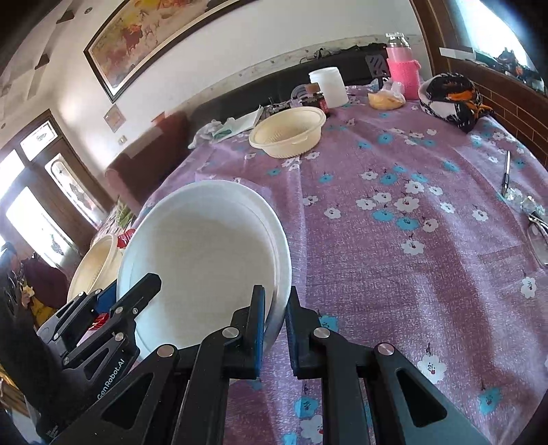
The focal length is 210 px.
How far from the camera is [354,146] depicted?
0.972 feet

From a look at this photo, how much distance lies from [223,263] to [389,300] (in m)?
0.138

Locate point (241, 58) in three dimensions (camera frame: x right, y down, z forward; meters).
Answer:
(-0.244, -1.492, 1.276)

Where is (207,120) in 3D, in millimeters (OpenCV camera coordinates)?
(-543, -991, 1539)

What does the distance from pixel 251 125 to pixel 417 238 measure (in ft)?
1.951

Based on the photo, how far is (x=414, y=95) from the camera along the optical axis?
33.9 cm

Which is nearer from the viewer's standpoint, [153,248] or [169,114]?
[153,248]

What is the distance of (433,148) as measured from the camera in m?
0.226

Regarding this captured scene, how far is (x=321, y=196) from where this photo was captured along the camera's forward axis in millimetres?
256

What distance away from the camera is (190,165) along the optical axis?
57.5 cm

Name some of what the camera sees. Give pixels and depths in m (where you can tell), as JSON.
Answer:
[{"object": "white bowl", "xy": [206, 259], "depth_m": 0.176}, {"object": "pen", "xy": [506, 173]}]

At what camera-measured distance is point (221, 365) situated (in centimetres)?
5.9

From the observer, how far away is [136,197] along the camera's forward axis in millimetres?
1261

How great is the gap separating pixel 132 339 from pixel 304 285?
0.474ft

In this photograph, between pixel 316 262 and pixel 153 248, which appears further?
pixel 316 262

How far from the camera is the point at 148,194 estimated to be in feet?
4.459

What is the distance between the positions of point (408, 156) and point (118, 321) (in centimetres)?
36.2

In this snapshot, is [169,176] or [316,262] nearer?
[316,262]
